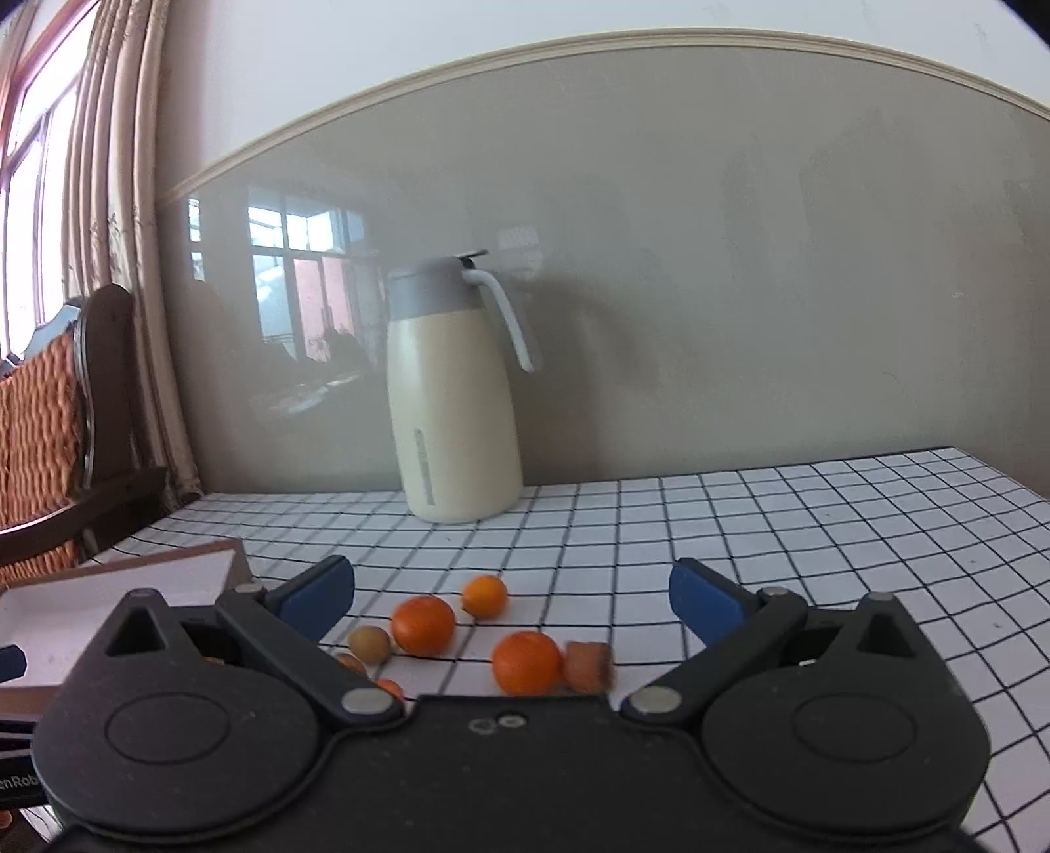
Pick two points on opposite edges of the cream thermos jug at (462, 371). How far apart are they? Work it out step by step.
Actual size ≈ 27.2 cm
Opposite edges: (462, 255), (462, 521)
Size in pixels = 521 − 255 = 266 px
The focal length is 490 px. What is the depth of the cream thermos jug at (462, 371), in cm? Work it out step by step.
Distance = focal length × actual size ÷ size in pixels = 490 × 27.2 ÷ 266 = 50.1 cm
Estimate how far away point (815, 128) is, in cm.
43.2
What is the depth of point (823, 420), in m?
0.522
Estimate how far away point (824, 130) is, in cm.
42.8
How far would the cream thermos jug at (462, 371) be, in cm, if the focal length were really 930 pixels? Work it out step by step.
Distance = focal length × actual size ÷ size in pixels = 930 × 27.2 ÷ 266 = 95.1 cm
